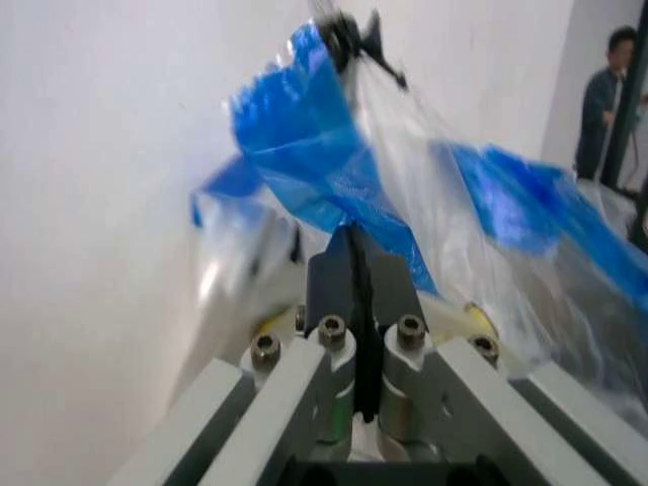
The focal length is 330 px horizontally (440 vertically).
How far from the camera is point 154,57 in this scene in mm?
295

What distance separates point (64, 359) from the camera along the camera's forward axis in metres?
0.304

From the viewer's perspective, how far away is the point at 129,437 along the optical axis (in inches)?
13.60

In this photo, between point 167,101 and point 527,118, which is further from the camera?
point 527,118

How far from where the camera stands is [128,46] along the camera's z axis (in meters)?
0.285

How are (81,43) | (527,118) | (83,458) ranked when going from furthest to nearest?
(527,118), (83,458), (81,43)

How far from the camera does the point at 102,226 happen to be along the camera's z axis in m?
0.300

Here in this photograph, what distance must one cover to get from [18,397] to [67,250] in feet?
0.359

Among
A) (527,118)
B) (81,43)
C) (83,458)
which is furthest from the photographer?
(527,118)

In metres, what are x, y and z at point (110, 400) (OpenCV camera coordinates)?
(-0.214, 0.119, 0.330)

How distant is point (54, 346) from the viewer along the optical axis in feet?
0.980

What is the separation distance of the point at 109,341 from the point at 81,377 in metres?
0.035

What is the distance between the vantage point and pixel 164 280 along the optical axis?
0.335 m

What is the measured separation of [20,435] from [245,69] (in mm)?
335

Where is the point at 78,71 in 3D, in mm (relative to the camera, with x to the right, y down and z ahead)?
(-203, -109, 272)

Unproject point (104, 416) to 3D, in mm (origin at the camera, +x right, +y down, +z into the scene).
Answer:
(-220, 131, 330)

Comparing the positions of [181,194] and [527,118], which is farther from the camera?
[527,118]

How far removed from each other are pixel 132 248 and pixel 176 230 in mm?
42

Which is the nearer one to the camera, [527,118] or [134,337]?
[134,337]

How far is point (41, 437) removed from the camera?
1.007 feet

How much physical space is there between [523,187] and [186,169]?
0.296m

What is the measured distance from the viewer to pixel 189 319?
0.353m

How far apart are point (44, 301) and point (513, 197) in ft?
1.297
